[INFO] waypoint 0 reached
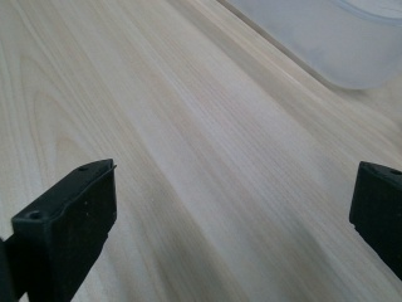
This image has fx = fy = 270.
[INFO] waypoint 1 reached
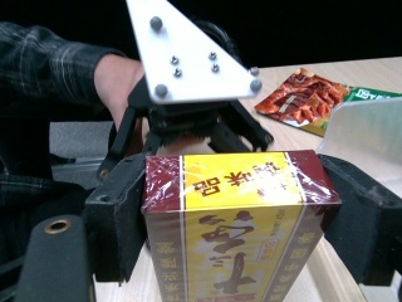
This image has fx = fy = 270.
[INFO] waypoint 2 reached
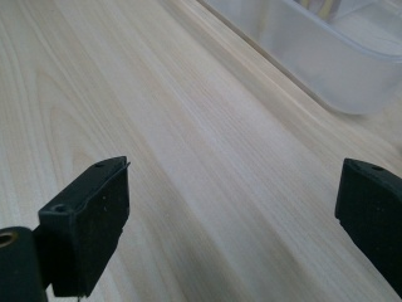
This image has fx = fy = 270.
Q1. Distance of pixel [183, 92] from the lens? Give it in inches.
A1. 7.2

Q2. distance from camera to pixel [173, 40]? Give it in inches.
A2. 8.4

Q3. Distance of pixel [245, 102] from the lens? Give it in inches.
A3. 7.0

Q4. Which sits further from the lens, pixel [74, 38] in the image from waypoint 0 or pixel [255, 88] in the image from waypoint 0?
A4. pixel [74, 38] in the image from waypoint 0

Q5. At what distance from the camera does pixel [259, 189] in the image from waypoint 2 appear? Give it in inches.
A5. 5.7

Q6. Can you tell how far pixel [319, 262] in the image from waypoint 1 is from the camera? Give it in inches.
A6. 8.6

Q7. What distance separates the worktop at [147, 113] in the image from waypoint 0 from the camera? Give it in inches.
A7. 6.2

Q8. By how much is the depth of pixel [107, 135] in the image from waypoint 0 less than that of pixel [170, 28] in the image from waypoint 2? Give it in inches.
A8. 2.8

